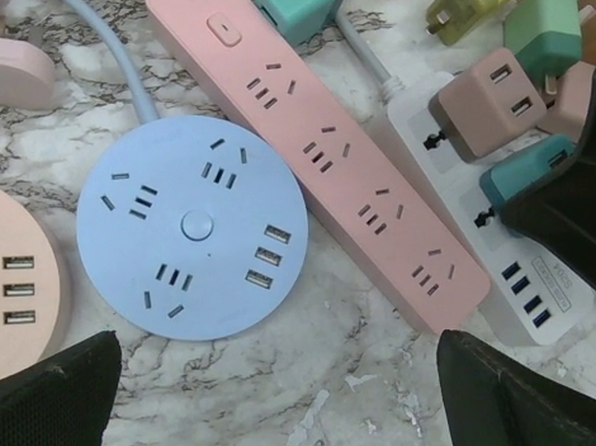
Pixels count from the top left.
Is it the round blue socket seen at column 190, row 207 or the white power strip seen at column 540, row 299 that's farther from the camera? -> The white power strip is more distant.
